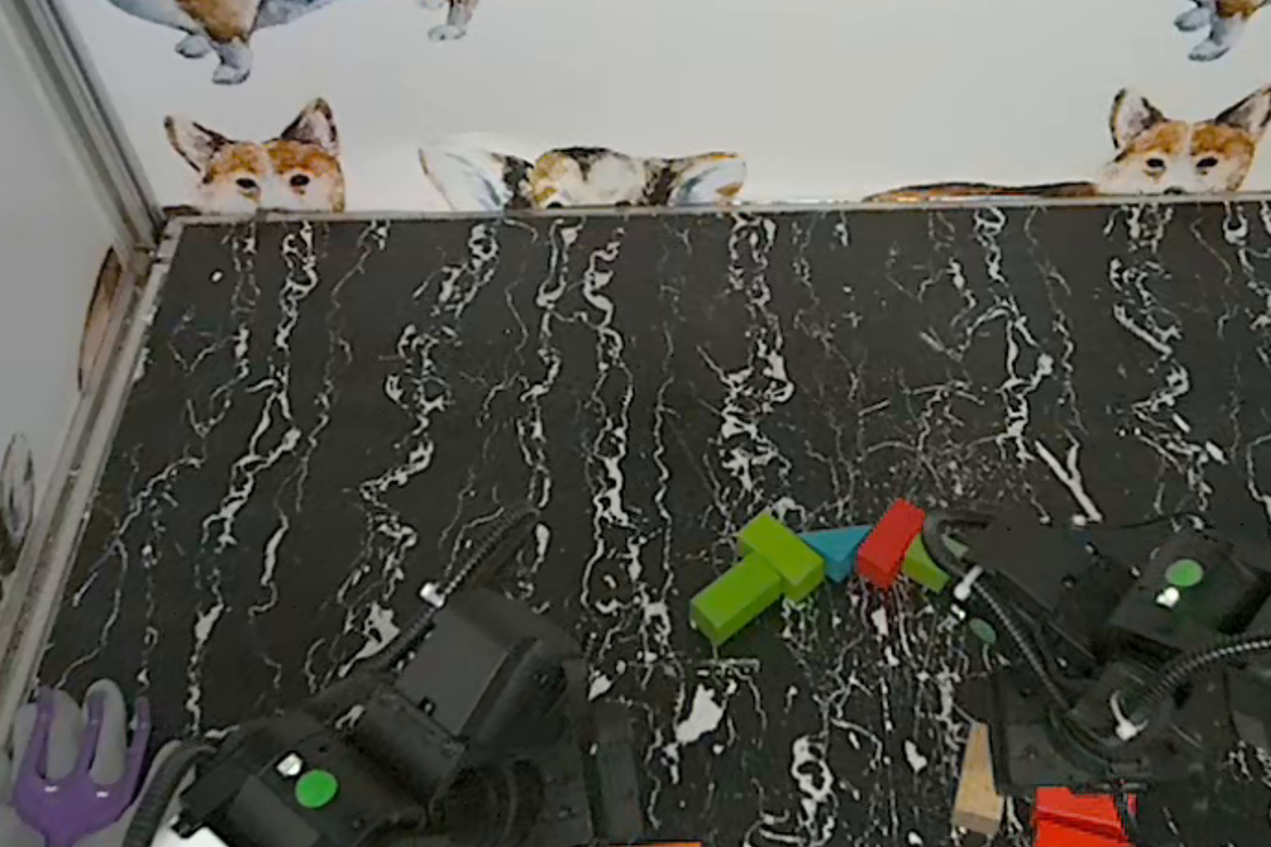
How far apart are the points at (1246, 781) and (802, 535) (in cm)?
34.0
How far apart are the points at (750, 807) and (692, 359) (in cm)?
37.7
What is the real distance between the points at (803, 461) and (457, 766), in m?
0.53
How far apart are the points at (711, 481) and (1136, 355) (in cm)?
36.9
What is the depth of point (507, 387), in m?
1.12
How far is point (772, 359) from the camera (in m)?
1.14
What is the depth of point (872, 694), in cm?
94.8
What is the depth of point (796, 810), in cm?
89.5
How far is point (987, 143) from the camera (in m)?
1.25
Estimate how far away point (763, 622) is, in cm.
98.0
